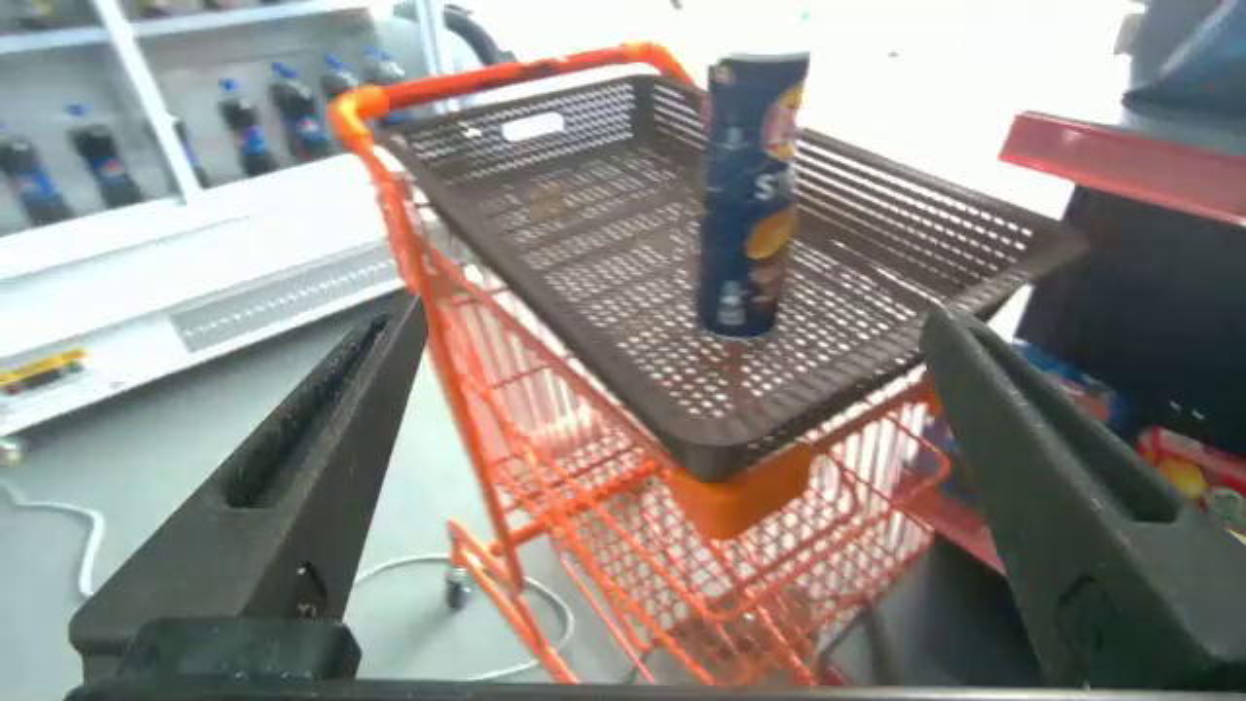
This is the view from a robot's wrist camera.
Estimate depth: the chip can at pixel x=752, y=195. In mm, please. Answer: It's 415 millimeters away.
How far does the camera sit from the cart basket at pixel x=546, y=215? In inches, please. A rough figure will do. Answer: That's 25 inches.
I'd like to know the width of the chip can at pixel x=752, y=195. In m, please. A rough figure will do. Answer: 0.06 meters wide.
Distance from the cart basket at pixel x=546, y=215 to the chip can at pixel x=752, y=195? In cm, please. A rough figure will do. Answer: I get 29 centimeters.
